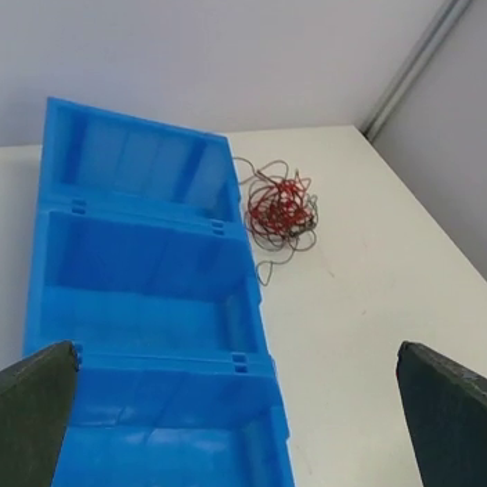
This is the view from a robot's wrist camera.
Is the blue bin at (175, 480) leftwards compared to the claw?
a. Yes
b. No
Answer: a. Yes
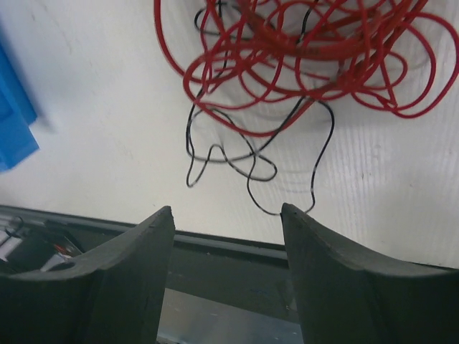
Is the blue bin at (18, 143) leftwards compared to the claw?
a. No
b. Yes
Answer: b. Yes
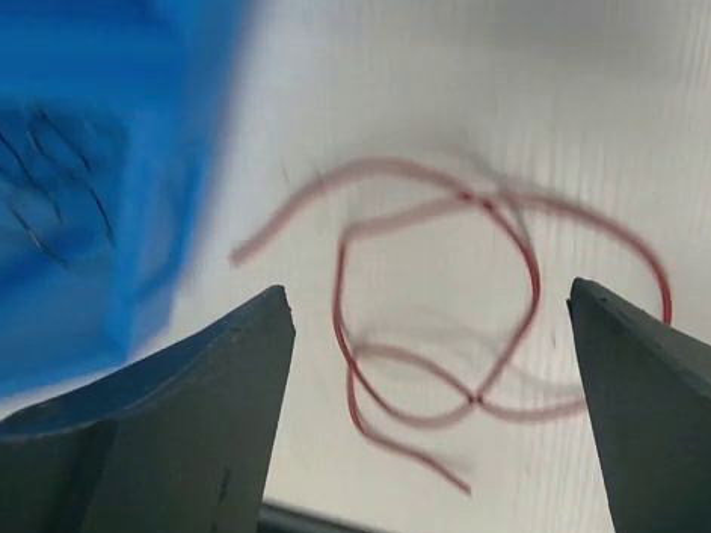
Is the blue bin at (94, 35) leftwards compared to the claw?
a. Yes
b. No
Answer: a. Yes
